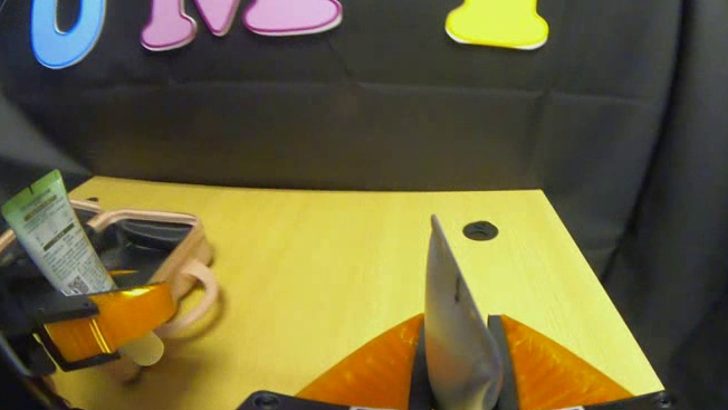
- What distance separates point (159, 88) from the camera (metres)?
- 0.569 m
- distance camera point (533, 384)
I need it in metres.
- 0.080 m
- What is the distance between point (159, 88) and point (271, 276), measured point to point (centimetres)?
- 44.3 cm
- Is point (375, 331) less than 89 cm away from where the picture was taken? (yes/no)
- yes
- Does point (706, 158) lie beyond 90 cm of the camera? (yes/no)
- no
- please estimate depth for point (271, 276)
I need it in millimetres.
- 478 mm
